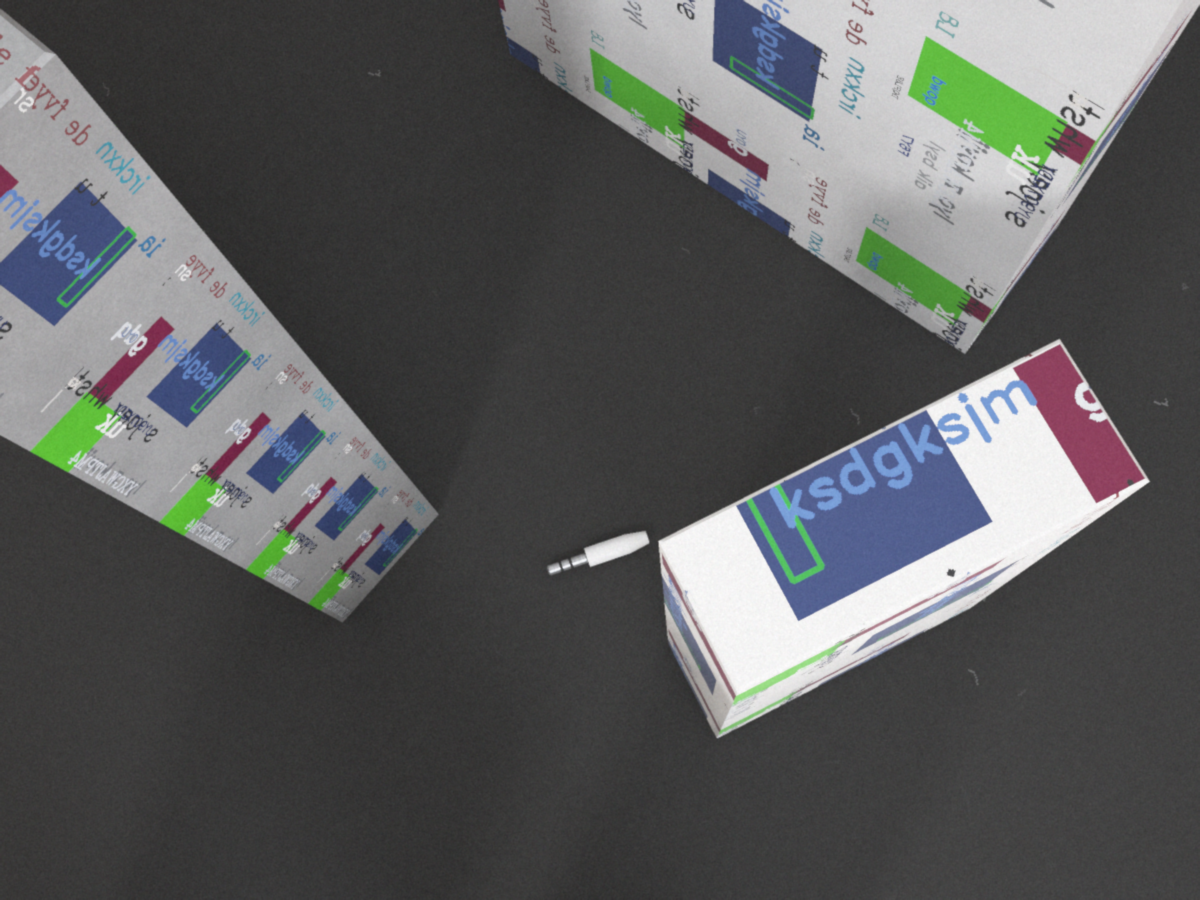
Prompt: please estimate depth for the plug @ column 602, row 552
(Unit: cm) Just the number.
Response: 46

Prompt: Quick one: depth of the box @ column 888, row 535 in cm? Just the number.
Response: 28

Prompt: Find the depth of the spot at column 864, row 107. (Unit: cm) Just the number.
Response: 38

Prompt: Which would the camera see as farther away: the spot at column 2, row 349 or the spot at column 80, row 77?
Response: spot at column 80, row 77

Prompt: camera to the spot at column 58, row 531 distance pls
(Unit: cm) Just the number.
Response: 48

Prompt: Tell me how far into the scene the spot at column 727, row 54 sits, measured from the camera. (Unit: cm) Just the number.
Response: 40

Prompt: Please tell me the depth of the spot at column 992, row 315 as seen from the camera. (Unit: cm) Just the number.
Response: 47

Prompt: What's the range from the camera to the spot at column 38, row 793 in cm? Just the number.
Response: 46

